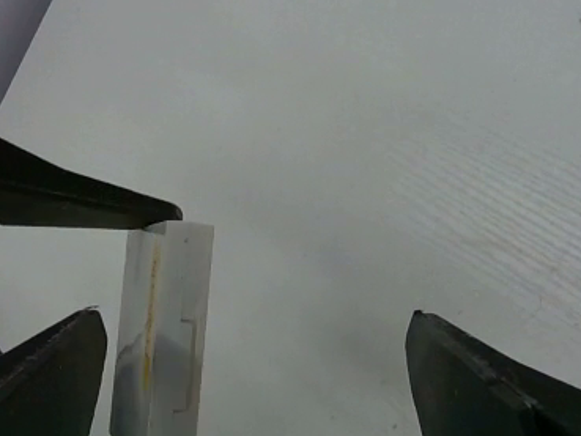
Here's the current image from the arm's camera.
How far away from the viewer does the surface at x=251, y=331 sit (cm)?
approx. 41.3 cm
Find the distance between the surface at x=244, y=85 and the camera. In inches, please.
approx. 18.1 in
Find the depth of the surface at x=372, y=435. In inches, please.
approx. 14.0 in
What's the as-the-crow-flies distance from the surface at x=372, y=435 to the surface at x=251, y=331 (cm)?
approx. 10.5 cm
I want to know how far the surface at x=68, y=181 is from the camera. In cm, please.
approx. 17.5 cm
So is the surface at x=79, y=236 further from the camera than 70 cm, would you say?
no
